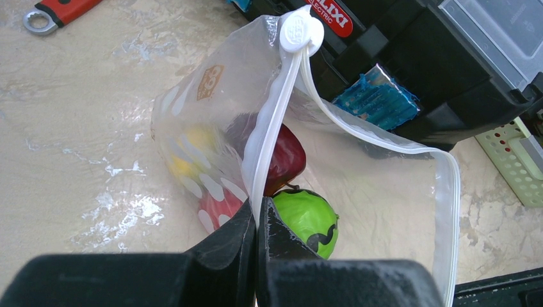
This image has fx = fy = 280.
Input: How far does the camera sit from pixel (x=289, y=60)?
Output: 11.7 cm
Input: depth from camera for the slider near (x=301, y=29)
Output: 10.8 cm
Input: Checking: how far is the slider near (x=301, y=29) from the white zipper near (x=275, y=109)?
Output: 3.4 cm
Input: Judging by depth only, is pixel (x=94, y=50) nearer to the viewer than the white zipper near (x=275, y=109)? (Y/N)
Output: N
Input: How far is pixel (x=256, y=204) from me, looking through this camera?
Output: 12.0 cm
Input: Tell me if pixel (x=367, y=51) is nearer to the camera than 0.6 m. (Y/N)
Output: Y
